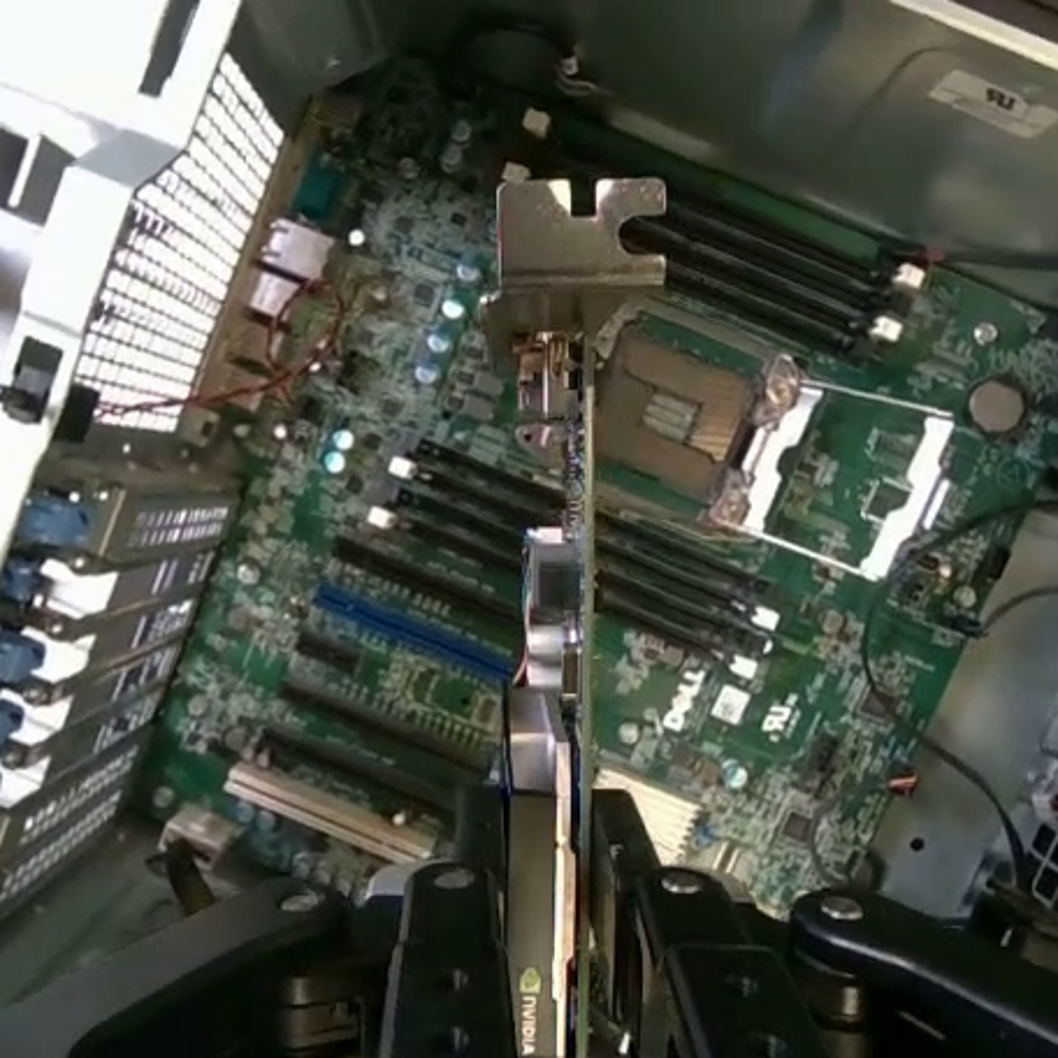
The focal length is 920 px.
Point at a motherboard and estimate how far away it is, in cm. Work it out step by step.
Location: (790, 435)
Endpoints: (222, 403), (933, 707)
Apparent span = √((933 - 222)² + (707 - 403)²) = 773 px
True span ≈ 29.9 cm
Distance = focal length × true span / apparent span = 920 × 29.9 / 773 = 35.6 cm
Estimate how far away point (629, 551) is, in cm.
35.4
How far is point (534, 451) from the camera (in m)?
0.353
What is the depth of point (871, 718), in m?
0.357
